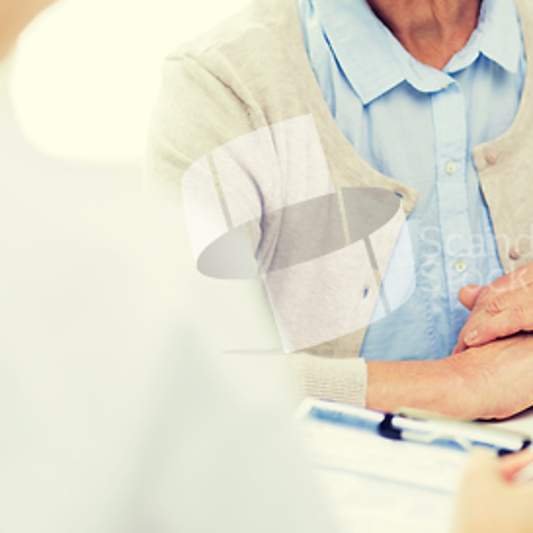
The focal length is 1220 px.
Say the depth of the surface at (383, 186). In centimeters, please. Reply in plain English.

107.2 centimetres or so.

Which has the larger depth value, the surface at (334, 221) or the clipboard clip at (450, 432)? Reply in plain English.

The more distant is the surface at (334, 221).

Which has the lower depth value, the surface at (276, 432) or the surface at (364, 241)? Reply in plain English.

That would be the surface at (276, 432).

